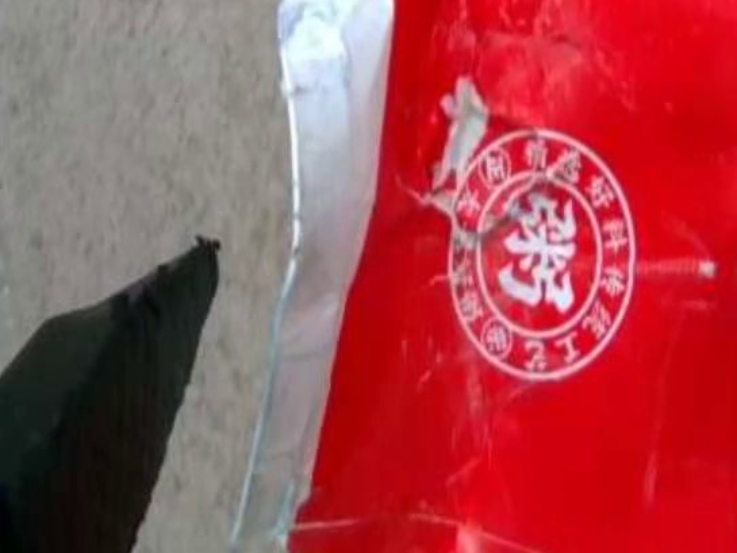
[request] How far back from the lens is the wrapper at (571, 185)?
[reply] About 11.9 cm
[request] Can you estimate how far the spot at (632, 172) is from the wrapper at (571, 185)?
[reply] About 1.1 cm
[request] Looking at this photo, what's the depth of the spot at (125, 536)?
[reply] About 9.6 cm
